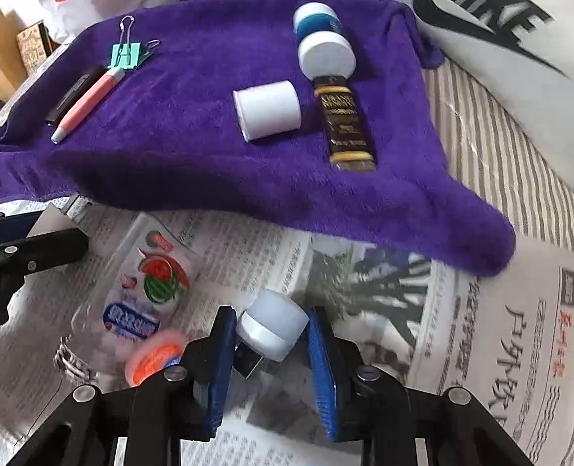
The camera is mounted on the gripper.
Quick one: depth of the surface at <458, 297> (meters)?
0.124 meters

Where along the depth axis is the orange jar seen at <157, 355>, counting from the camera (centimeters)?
10.5 centimeters

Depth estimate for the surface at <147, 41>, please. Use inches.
9.6 inches

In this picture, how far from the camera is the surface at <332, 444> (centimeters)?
10.2 centimeters

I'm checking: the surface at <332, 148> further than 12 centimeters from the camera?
yes

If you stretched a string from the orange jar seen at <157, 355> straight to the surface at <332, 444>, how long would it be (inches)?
3.2 inches

